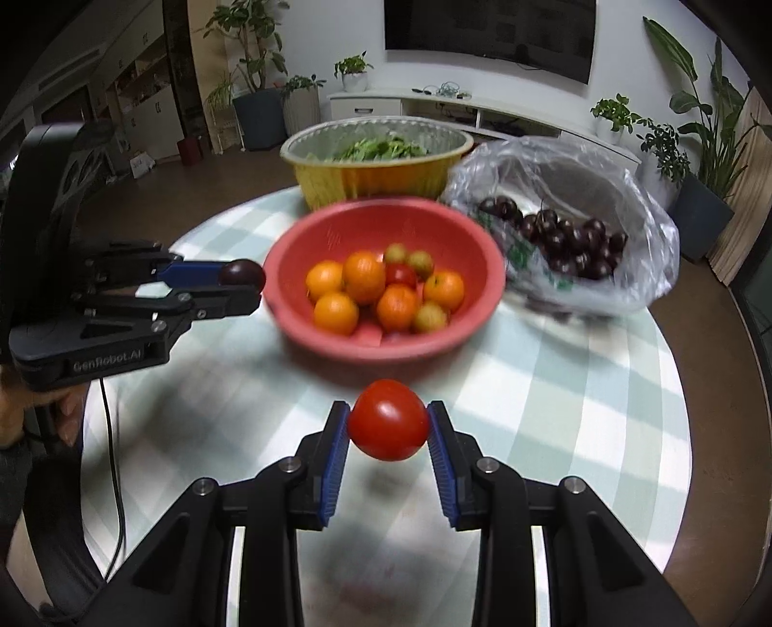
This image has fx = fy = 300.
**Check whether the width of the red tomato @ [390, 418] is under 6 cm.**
yes

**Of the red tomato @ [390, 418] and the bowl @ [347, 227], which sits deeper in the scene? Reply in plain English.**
Between the red tomato @ [390, 418] and the bowl @ [347, 227], the one lying at greater depth is the bowl.

